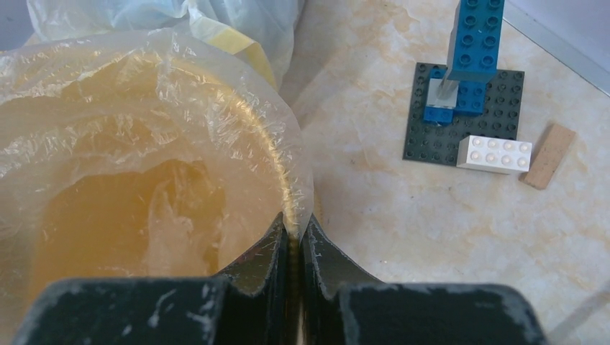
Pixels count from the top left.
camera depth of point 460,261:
0.379 metres
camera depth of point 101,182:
0.192 metres
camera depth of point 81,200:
0.192 metres
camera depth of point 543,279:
0.361 metres
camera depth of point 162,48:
0.144 metres
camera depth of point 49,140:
0.170 metres
